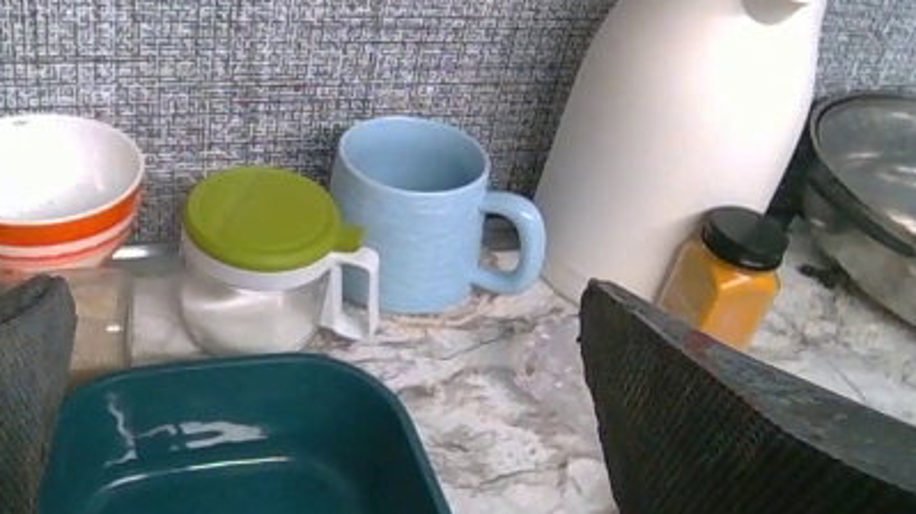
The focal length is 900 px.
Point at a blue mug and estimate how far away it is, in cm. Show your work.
Location: (421, 175)
Endpoints: (399, 119), (470, 285)
Size in pixels = sqrt((470 - 399)^2 + (285 - 119)^2) = 181 px
Real size: about 11.3 cm
Distance from the camera = focal length * real size / size in pixels = 900 * 11.3 / 181 = 56.2 cm
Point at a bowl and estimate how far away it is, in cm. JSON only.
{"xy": [35, 191], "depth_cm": 53.4}
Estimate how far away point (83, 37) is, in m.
0.529
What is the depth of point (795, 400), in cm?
9.1
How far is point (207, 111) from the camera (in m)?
0.579
